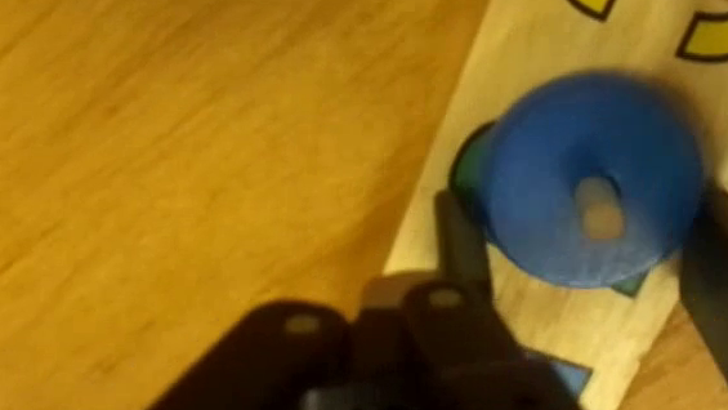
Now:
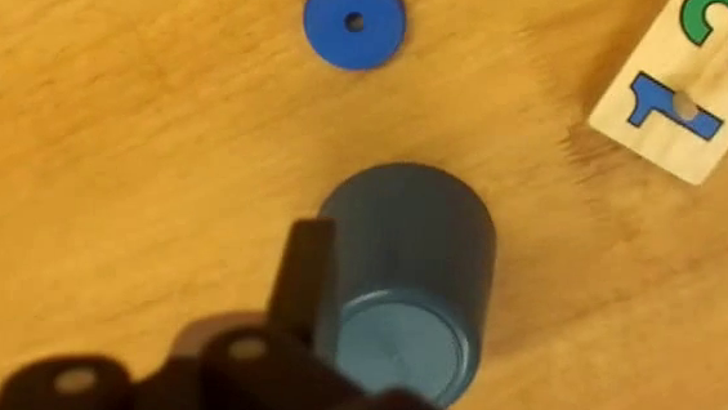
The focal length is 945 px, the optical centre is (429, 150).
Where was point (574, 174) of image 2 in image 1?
out of view
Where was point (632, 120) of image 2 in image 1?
hidden
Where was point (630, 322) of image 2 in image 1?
out of view
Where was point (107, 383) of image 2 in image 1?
on the gripper
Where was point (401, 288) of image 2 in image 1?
out of view
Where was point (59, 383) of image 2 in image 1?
on the gripper
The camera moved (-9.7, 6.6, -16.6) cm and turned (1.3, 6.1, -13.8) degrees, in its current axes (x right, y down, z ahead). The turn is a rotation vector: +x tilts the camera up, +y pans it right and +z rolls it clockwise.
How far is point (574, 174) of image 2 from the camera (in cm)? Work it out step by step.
In image 1: out of view, so can't triangulate
Estimated depth ≈ 37.9 cm
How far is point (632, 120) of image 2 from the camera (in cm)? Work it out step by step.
In image 1: hidden, so can't triangulate
Estimated depth ≈ 36.3 cm
